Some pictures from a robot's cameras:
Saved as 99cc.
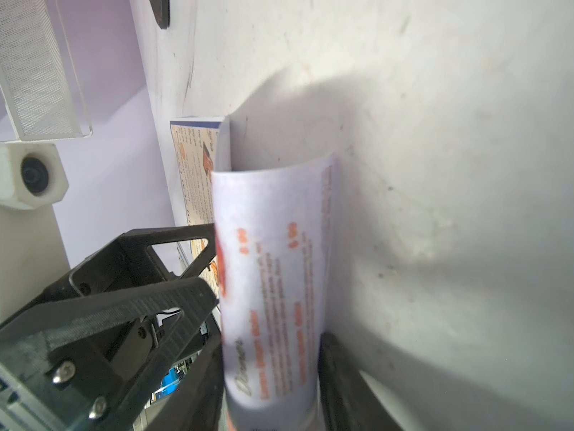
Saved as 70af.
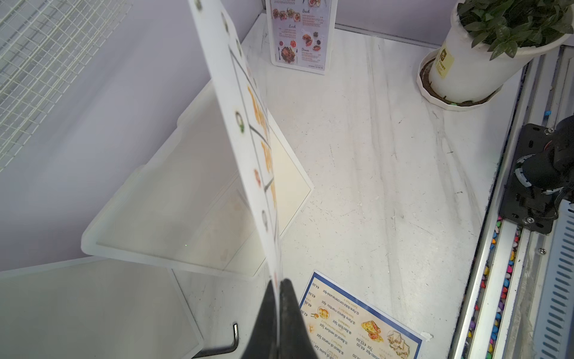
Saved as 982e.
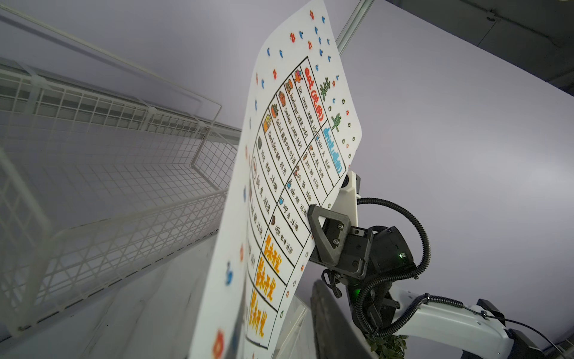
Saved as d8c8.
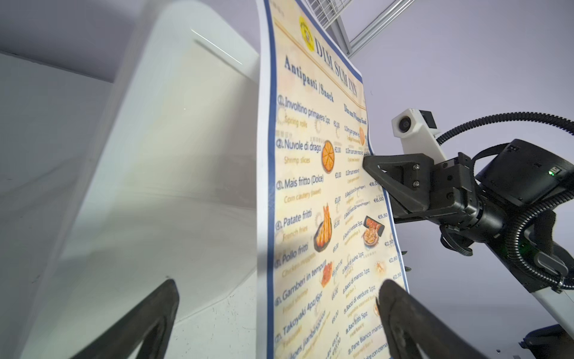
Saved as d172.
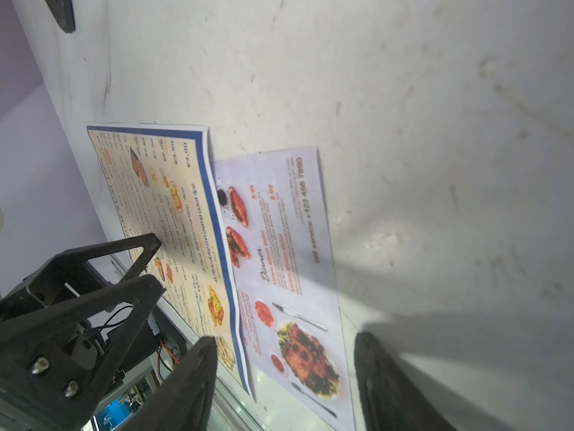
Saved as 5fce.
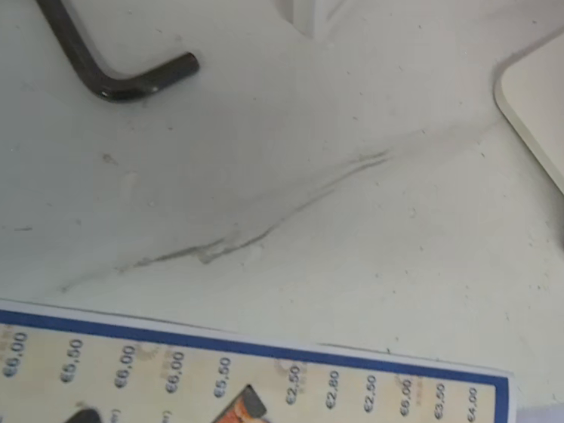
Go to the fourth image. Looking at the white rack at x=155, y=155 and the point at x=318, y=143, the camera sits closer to the white rack at x=155, y=155.
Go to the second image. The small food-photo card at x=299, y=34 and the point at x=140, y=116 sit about 16.8in from each other.
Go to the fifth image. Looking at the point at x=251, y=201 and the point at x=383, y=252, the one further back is the point at x=251, y=201.
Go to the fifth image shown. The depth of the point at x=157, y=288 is 6.3in.
